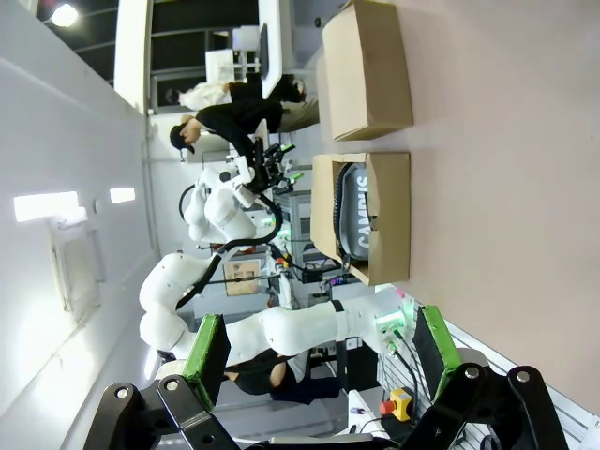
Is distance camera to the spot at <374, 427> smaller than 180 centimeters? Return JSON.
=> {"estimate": true}
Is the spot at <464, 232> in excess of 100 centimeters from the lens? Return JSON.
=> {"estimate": false}
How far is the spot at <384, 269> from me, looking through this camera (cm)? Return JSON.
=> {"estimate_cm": 60.6}
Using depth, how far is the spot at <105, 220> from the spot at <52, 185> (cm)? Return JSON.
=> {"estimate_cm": 115.9}
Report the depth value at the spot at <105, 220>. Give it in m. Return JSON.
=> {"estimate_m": 3.334}
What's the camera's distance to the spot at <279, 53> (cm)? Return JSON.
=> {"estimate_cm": 162.5}
